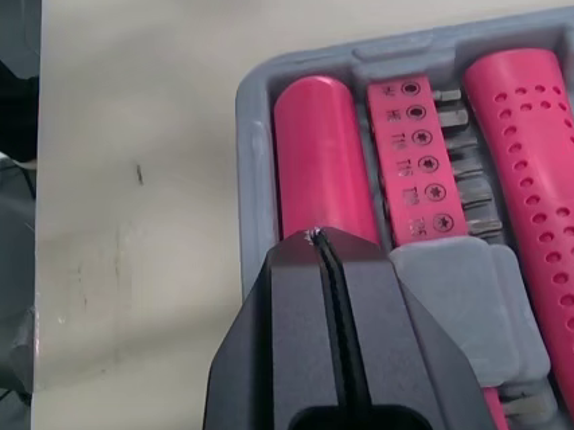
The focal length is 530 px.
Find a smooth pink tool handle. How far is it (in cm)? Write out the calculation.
Location: (323, 157)
Endpoints: (277, 165), (363, 158)
Size in pixels = √((363 - 277)² + (165 - 158)²) = 86 px
Actual size ≈ 2.1 cm
Distance from the camera = focal length × actual size / size in pixels = 530 × 2.1 / 86 = 12.9 cm
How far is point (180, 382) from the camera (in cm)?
12.3
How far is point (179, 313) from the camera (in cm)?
13.1
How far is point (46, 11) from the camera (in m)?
0.201
